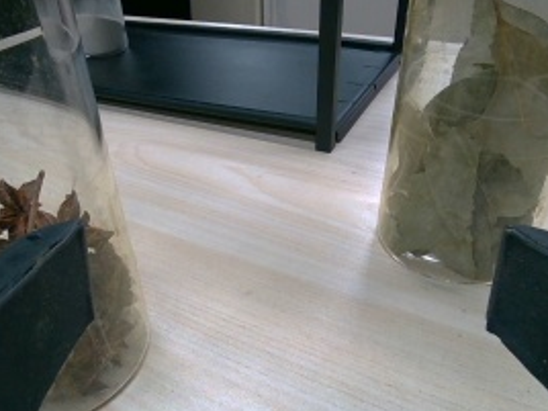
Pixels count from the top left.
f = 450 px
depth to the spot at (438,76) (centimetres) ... 15
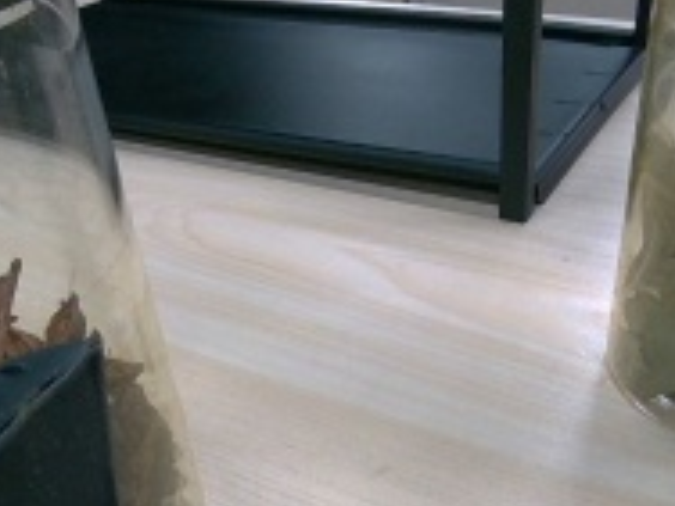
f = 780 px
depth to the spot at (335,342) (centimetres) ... 22
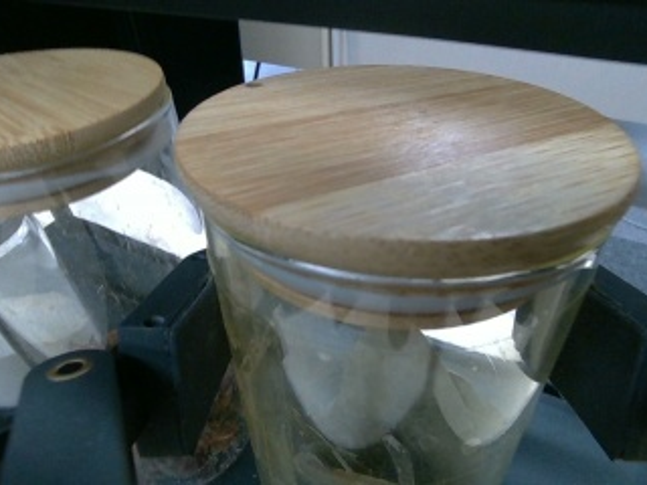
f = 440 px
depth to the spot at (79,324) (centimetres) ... 11
